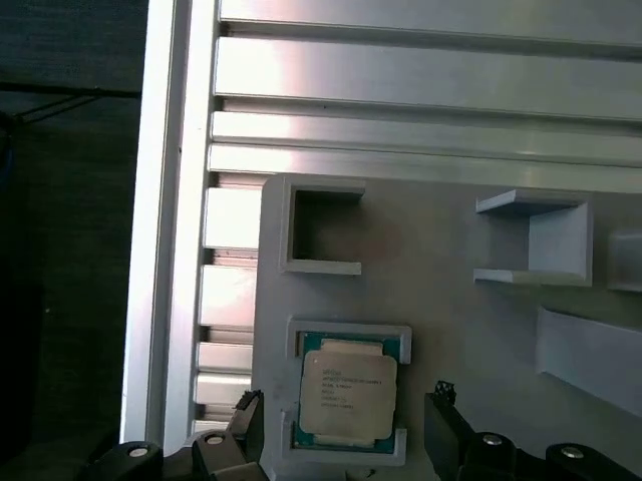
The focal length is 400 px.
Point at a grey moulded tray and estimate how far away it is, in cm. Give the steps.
Pixel: (547, 222)
Edge pixels: (491, 235), (592, 239)
Size in the image = sqrt((592 - 491)^2 + (239 - 235)^2) = 101 px
Physical size ≈ 4.7 cm
Depth = focal length * physical size / size in the image = 400 * 4.7 / 101 = 18.6 cm
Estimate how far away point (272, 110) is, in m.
0.209
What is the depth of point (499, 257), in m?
0.198
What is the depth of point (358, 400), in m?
0.180
